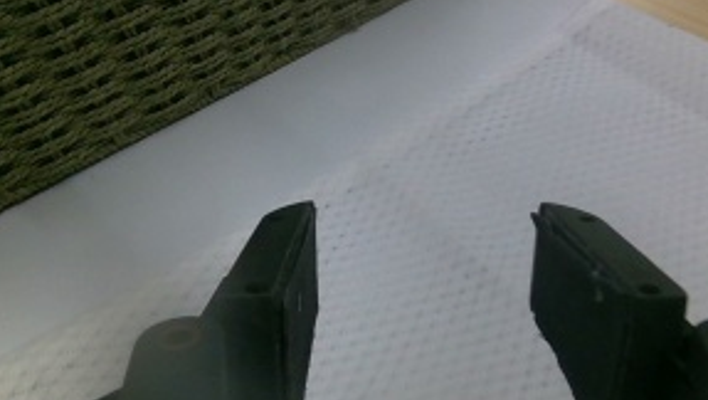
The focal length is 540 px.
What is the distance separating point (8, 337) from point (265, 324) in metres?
0.19

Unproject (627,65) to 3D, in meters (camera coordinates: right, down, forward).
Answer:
(0.155, -0.076, 0.297)

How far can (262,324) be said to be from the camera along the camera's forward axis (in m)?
0.07

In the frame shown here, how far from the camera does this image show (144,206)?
0.841 ft

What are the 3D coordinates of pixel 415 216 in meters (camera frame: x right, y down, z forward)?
(0.028, 0.007, 0.241)

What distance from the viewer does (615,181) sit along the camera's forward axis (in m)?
0.25

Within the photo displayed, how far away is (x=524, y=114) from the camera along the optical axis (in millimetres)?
278

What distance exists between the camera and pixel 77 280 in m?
0.23

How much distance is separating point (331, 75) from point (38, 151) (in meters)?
0.15

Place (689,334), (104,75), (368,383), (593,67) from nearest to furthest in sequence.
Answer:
(689,334) < (368,383) < (104,75) < (593,67)

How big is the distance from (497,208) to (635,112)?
0.10m

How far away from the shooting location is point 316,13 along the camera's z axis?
0.31 m

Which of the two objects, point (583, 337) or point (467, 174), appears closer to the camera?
point (583, 337)

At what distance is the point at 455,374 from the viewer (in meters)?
0.19

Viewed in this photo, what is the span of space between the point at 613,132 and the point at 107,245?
0.25 metres

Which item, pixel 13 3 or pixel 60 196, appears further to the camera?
pixel 60 196

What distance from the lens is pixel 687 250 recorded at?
22.0cm
